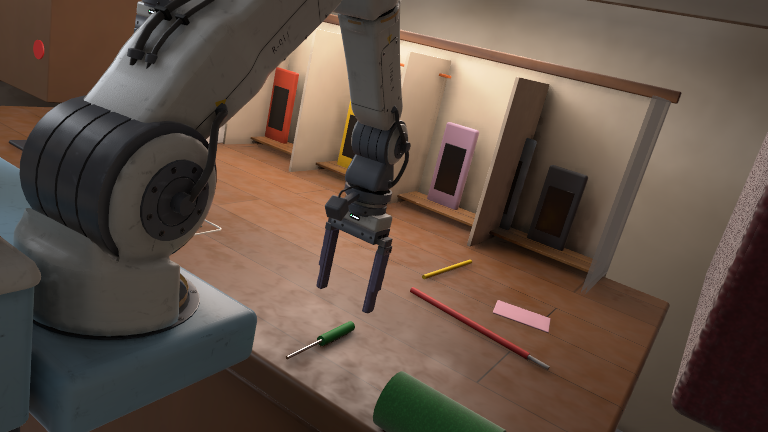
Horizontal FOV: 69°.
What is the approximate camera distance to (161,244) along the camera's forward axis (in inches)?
15.92

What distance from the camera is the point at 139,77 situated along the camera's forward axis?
0.40m

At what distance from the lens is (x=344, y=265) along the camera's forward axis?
1.14 meters

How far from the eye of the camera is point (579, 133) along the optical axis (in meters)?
1.50

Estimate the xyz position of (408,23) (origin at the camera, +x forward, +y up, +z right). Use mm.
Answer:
(2423, 840, 107)

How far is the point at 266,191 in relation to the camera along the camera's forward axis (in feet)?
4.92

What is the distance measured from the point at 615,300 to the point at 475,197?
0.53 m

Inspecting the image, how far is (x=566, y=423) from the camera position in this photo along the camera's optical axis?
78.7cm

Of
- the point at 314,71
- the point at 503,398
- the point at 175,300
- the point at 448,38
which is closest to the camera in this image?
the point at 175,300

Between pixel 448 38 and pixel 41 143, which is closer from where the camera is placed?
pixel 41 143

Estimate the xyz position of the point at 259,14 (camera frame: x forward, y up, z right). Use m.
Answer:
(0.447, 0.162, -0.100)

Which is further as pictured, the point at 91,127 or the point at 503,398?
the point at 503,398

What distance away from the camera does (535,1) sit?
2118 mm

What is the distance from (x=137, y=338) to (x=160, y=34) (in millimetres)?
226

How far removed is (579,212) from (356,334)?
88.5 centimetres

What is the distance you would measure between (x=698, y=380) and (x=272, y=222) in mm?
890

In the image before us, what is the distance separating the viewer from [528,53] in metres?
2.16

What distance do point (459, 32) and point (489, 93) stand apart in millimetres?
789

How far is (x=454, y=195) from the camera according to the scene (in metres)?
1.66

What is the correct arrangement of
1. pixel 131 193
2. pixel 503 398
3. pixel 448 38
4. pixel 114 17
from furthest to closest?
pixel 448 38
pixel 114 17
pixel 503 398
pixel 131 193

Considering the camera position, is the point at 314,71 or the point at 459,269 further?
the point at 314,71

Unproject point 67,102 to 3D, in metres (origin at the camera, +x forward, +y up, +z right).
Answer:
(0.401, 0.082, -0.229)

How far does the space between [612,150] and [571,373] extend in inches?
29.31
